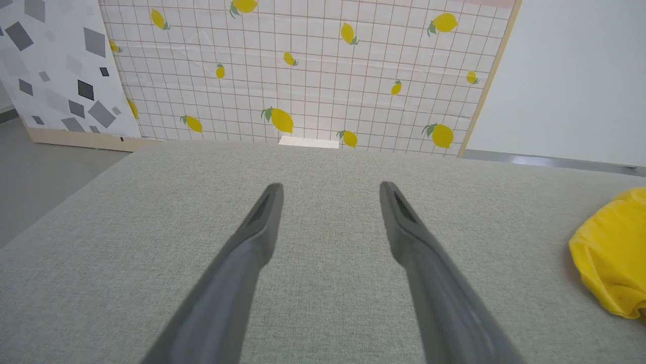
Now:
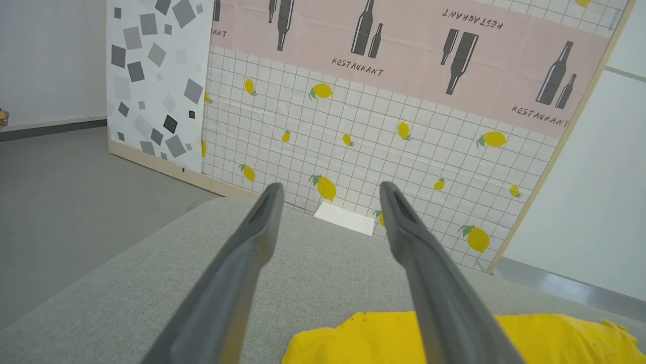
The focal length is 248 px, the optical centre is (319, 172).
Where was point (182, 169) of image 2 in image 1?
[121, 138]
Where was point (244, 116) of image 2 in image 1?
[165, 57]
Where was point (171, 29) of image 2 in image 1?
out of view
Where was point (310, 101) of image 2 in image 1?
[234, 20]
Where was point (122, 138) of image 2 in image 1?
[40, 122]
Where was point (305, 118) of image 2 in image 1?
[235, 43]
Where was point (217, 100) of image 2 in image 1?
[127, 46]
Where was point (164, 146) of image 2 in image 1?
[90, 118]
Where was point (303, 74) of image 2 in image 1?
out of view
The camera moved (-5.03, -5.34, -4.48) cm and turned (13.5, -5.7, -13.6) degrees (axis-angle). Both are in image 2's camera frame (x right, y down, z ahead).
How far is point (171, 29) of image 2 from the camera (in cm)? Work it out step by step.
In image 1: out of view, so can't triangulate
Estimated depth ≈ 93.5 cm
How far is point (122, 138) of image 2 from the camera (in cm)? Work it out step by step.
In image 1: (40, 122)
Lens distortion: too large to triangulate
Estimated depth ≈ 117.2 cm
